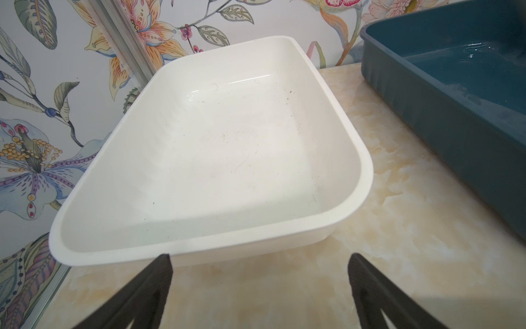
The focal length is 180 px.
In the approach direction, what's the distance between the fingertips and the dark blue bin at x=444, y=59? 28.1 cm
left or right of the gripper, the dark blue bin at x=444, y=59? right
